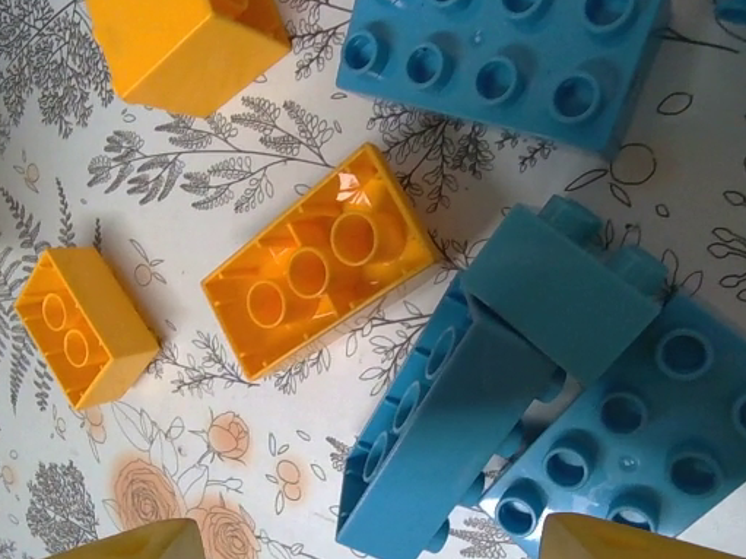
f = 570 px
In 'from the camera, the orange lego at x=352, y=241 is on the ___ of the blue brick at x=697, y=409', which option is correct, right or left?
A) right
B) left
B)
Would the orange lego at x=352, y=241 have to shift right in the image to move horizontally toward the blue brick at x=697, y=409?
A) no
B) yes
B)
